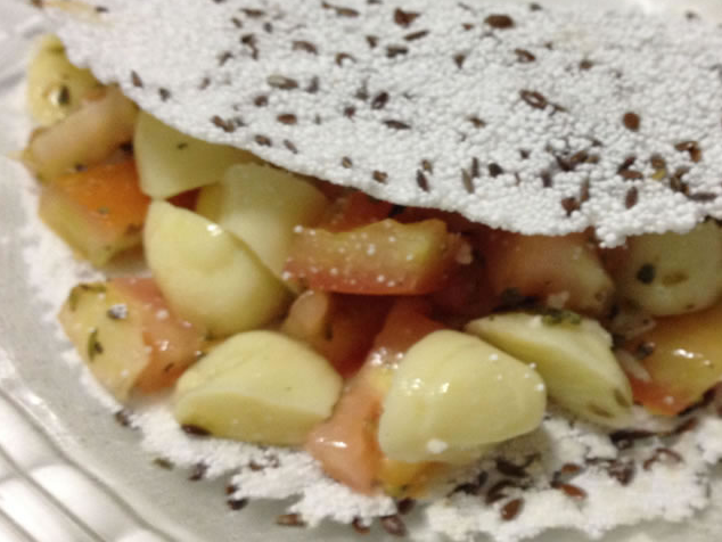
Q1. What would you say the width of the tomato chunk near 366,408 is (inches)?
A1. Maybe 0.7 inches.

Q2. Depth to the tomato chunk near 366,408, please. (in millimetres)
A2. It's 184 millimetres away.

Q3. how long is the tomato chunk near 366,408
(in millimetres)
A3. 34 millimetres, roughly.

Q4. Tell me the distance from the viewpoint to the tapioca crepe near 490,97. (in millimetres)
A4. 190 millimetres, roughly.

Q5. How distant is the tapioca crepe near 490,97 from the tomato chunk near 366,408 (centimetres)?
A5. It's about 5.9 centimetres.

